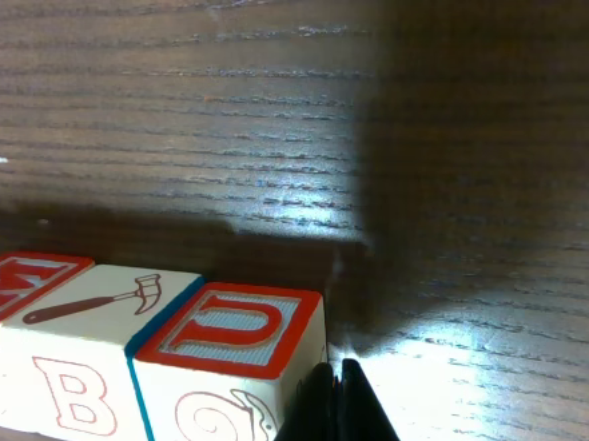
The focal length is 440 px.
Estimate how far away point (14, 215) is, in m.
0.11
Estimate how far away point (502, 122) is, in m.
0.07
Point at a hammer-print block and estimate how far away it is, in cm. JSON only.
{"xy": [79, 333], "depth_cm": 8.2}
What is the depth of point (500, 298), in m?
0.09
